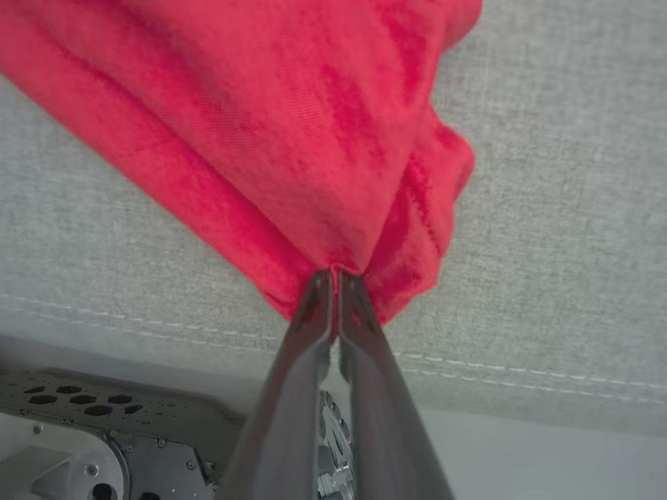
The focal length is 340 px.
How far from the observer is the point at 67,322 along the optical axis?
11.1 cm

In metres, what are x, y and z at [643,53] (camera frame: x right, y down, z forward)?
(0.084, -0.053, 0.091)

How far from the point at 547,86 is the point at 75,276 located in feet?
0.49

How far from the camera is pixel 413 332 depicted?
0.11 metres

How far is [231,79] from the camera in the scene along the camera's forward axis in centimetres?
7.8

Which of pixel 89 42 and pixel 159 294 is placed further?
pixel 159 294

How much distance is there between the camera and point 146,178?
9.2cm

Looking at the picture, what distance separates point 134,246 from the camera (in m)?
0.10

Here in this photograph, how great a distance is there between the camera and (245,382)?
11.4cm

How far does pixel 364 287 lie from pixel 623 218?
0.257 ft

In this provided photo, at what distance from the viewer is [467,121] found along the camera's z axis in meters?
0.09

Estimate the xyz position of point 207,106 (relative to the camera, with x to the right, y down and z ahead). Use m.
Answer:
(-0.031, -0.036, 0.083)

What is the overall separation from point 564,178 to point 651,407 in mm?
88

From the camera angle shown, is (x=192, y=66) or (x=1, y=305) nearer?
(x=192, y=66)

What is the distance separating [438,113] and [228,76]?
5.6 centimetres

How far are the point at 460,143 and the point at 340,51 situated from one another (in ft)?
0.13

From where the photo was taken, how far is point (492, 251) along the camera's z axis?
10.3cm

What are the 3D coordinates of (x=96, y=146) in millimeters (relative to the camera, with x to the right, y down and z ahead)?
(-66, -29, 91)

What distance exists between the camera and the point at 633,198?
3.84 inches

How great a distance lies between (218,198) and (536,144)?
8.9 centimetres
